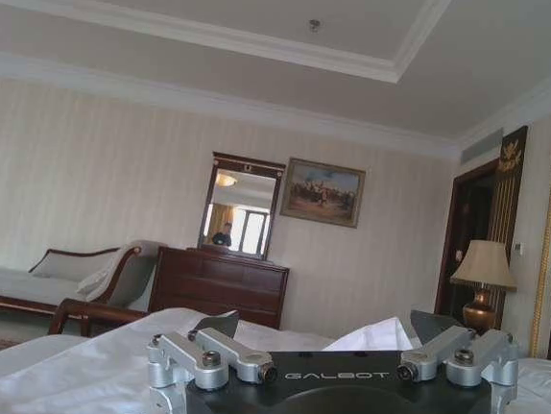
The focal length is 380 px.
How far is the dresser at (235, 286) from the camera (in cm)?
336.4
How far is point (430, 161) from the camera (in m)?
4.06
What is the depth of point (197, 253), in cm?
336.5
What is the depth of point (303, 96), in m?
3.62
